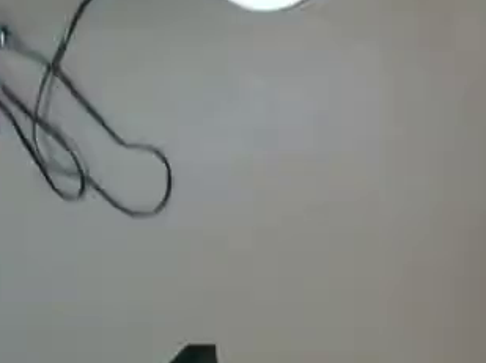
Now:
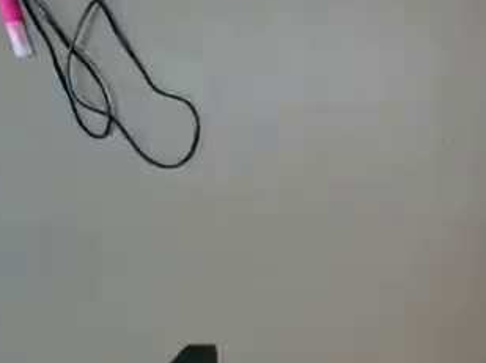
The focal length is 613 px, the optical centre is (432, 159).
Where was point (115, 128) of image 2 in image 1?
[89, 186]
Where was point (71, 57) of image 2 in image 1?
[35, 126]
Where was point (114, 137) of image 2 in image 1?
[88, 195]
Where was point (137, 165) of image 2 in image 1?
[115, 218]
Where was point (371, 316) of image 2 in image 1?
[364, 319]
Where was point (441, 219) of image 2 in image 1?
[412, 215]
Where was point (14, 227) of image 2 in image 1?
[5, 300]
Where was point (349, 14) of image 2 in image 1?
[294, 41]
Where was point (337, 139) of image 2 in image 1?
[302, 158]
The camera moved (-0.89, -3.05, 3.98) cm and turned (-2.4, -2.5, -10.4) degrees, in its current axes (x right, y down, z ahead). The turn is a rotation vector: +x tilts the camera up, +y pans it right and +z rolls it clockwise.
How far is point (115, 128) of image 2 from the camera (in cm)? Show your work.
In image 1: (89, 186)
Lens distortion: small
Corrected for the turn = (89, 186) rotated by (2.4, 2.5, 10.4) degrees = (126, 102)
Shift in y = 102 − 128 = -26 px
Pixels from centre = 102 − 159 = -57 px
Depth = (focal length × move down − pixels from centre × move ahead) ÷ shift = (613 × (-3.05) − (-57) × 3.98) ÷ (-26) = (-1869.65 − (-226.86)) ÷ (-26) = -1642.79 ÷ (-26) = 63.2 cm
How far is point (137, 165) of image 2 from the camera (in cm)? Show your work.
In image 1: (115, 218)
Lens distortion: small
Corrected for the turn = (115, 218) rotated by (2.4, 2.5, 10.4) degrees = (145, 137)
Shift in y = 137 − 165 = -28 px
Pixels from centre = 137 − 159 = -22 px
Depth = (focal length × move down − pixels from centre × move ahead) ÷ shift = (613 × (-3.05) − (-22) × 3.98) ÷ (-28) = (-1869.65 − (-87.56)) ÷ (-28) = -1782.09 ÷ (-28) = 63.6 cm
